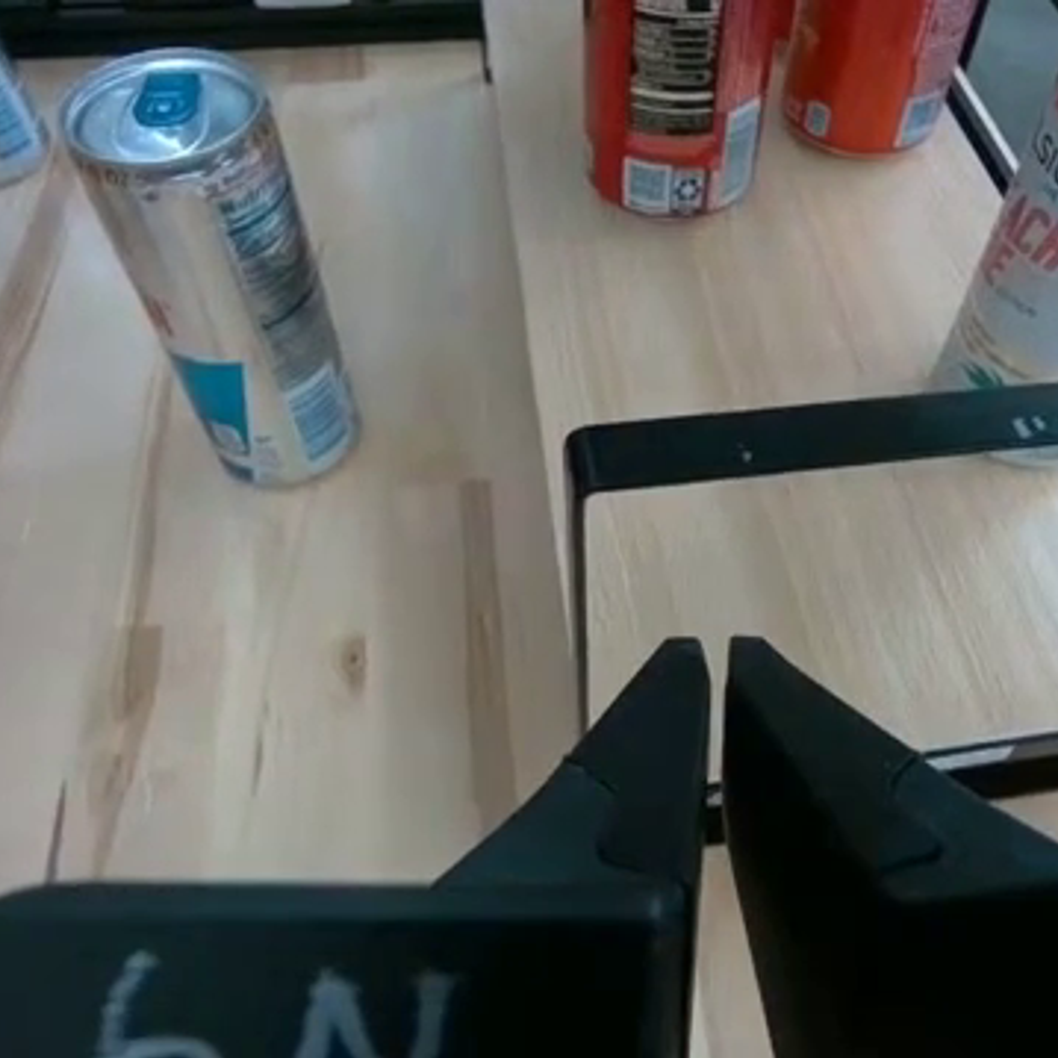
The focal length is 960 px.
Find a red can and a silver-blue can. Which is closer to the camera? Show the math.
Red can: at (679, 54), depth ≈ 31.4 cm
Silver-blue can: at (166, 119), depth ≈ 24.5 cm
Compare the depths: 24.5 < 31.4
Closer to the camera: silver-blue can
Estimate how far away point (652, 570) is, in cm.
27.5
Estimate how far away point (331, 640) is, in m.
0.308
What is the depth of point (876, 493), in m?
0.293
